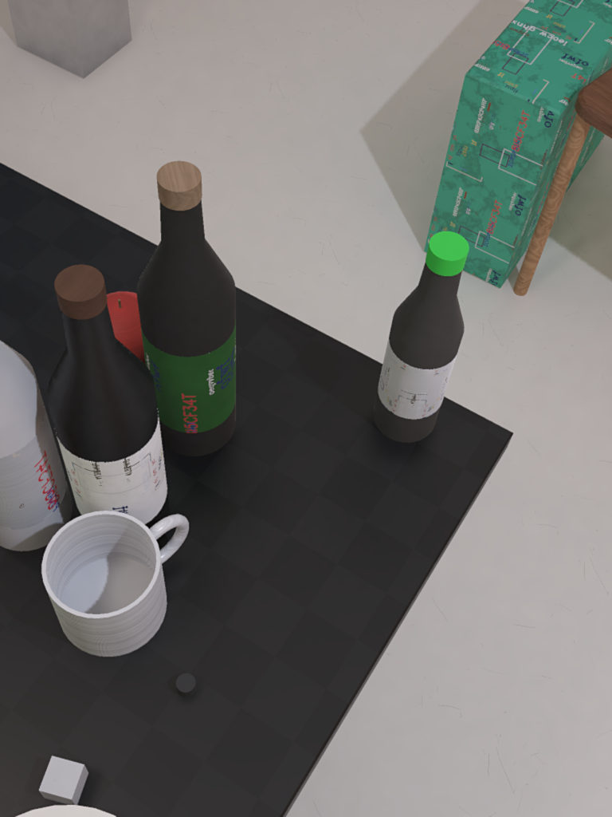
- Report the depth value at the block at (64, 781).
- 688 mm
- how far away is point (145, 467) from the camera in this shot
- 724 mm
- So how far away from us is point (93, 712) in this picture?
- 741 mm
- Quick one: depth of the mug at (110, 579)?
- 798 mm
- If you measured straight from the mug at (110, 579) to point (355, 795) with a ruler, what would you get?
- 728 mm
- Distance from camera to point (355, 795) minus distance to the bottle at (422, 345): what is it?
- 579 mm
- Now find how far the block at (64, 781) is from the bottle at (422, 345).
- 425 mm
